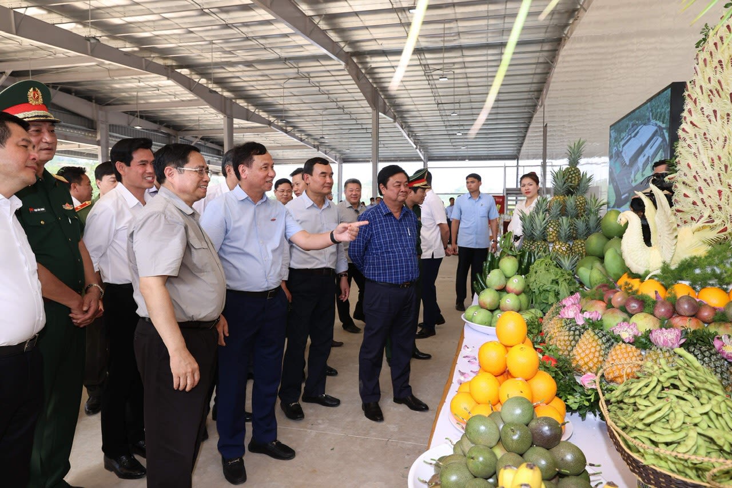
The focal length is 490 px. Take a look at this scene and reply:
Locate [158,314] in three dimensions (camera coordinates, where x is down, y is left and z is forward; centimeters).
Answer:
(25, 75, 175)

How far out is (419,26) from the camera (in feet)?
28.7

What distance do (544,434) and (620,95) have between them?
182 inches

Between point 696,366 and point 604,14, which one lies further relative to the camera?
point 604,14

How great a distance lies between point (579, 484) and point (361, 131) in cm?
1916

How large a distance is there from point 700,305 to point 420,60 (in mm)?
9975

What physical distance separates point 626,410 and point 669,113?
294 centimetres

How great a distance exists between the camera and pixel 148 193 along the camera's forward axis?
2.91 meters

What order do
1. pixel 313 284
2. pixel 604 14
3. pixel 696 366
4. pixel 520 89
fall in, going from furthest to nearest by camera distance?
pixel 520 89 > pixel 604 14 > pixel 313 284 > pixel 696 366

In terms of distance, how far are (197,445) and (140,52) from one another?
10.4 meters

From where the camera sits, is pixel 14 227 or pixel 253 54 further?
pixel 253 54

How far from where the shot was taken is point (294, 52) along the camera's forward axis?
1033 cm

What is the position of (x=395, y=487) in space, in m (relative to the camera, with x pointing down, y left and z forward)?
(1.25, -0.15, 2.49)

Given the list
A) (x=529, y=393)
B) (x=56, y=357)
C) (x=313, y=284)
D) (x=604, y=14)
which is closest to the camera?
(x=529, y=393)

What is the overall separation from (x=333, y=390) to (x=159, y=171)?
2.35 m

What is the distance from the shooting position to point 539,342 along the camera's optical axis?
2.08m

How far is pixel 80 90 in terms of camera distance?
13180 millimetres

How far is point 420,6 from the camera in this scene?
7.85 metres

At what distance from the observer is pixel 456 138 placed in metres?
20.4

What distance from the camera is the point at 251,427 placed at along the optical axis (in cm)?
315

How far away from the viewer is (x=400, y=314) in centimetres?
328

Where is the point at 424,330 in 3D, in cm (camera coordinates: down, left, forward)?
(94, -63, 525)

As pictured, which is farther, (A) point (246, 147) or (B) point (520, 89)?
(B) point (520, 89)
